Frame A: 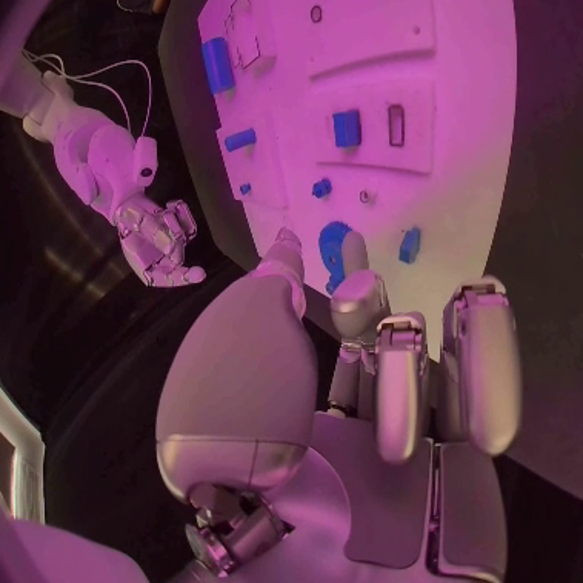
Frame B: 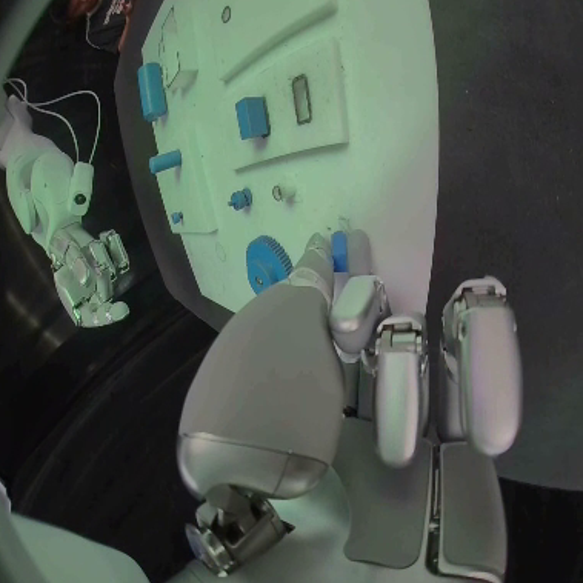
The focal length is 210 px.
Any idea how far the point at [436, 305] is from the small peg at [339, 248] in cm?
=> Around 7.1 centimeters
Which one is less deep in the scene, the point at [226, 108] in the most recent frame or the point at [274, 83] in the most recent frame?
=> The point at [274, 83] in the most recent frame
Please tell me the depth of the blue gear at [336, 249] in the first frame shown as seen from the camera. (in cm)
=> Around 21.5 centimeters
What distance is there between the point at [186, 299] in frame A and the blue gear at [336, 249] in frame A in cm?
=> Around 112.6 centimeters
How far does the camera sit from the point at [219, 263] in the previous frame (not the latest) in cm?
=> Around 126.9 centimeters
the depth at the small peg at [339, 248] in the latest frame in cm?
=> Around 12.5 centimeters
